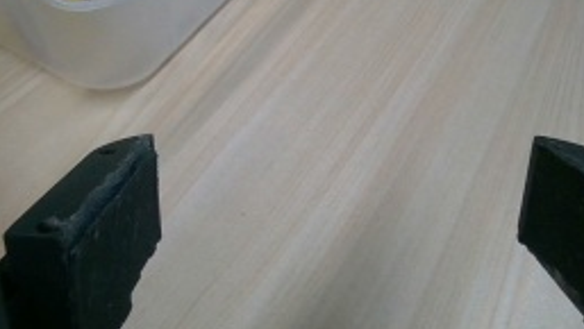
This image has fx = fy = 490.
Along the viewing direction, how far away is the spot at pixel column 312, row 71, in centimetres? Format: JSON
Answer: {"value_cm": 19.8}
does the camera sit more than 40 centimeters from the spot at pixel column 466, row 230
Format: JSON
Answer: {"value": false}
What's the distance from my viewpoint to the spot at pixel column 214, row 173, in centimetres? Format: JSON
Answer: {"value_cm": 17.0}
How much distance lies between the spot at pixel column 98, row 316 and the spot at pixel column 214, row 173, point to point, in centimetres? Format: JSON
Answer: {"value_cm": 10.1}
